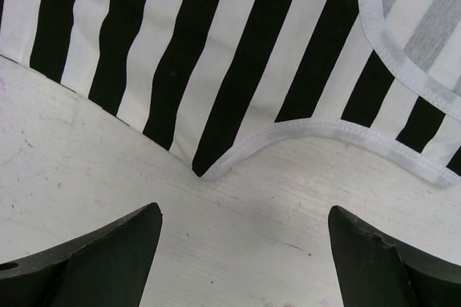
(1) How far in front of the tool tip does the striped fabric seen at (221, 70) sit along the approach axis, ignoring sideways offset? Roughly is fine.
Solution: 9 centimeters.
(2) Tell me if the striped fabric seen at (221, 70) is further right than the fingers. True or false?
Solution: False
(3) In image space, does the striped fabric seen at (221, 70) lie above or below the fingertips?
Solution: Above.
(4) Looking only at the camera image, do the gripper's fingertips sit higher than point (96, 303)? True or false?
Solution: True.
